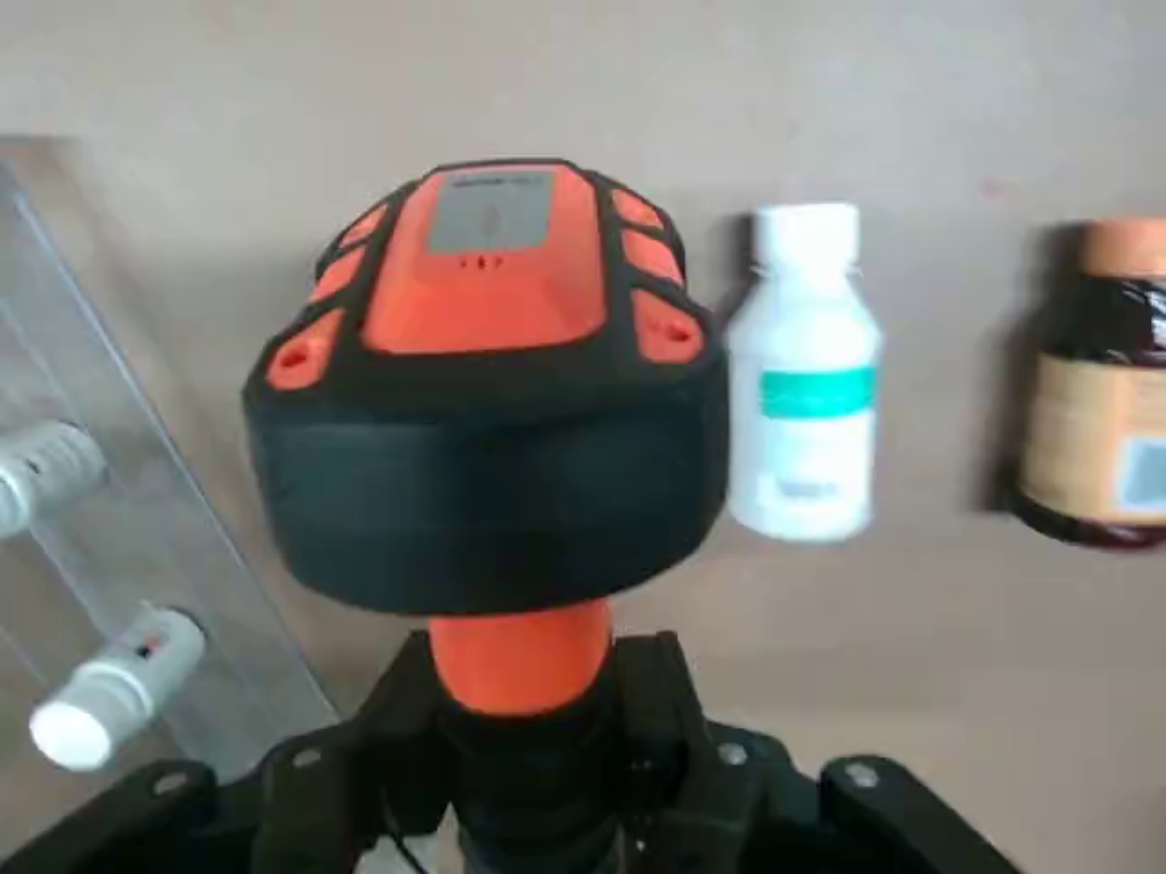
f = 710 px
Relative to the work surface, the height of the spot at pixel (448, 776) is 15.0cm.
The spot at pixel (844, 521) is 4.4cm above the work surface.
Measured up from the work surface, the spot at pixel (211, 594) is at 0.0cm.
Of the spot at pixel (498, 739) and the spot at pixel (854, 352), the spot at pixel (854, 352) is lower.
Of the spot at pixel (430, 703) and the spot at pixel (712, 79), the spot at pixel (712, 79) is lower.
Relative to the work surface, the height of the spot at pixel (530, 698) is 15.5cm.
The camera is 24.1cm above the work surface.
